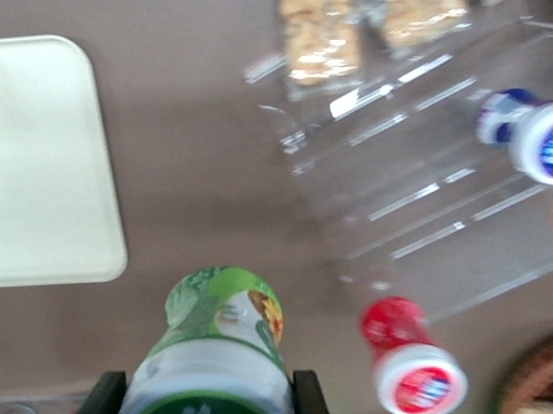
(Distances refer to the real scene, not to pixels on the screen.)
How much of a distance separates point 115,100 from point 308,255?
266mm

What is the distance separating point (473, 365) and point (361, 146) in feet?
1.096

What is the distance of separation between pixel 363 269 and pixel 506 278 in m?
0.166

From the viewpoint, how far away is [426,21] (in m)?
0.412

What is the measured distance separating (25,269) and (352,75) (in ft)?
1.374

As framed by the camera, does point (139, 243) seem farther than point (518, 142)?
Yes

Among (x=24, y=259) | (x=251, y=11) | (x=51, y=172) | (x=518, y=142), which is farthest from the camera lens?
(x=24, y=259)

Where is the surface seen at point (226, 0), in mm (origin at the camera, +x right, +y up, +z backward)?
(-47, 190, -446)

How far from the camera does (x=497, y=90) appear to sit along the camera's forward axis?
489mm

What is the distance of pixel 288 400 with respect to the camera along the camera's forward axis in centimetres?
13.0

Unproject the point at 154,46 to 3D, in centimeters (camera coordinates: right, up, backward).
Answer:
(-11.7, 15.3, -45.8)

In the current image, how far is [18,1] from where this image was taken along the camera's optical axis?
436 millimetres

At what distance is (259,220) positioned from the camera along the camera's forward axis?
1.742ft

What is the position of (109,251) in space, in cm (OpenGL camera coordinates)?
(-19.0, -5.0, -53.2)

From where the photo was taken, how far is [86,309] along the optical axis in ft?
1.854

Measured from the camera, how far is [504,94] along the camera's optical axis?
1.291 feet

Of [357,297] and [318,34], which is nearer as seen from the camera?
[318,34]

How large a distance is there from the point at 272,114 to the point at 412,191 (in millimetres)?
172

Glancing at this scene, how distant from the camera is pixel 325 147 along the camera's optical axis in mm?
502

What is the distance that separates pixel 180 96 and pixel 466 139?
0.293 meters

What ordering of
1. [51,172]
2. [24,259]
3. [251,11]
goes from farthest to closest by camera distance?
1. [24,259]
2. [51,172]
3. [251,11]

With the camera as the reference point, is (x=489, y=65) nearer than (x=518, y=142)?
No

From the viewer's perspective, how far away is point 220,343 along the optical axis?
0.135 m
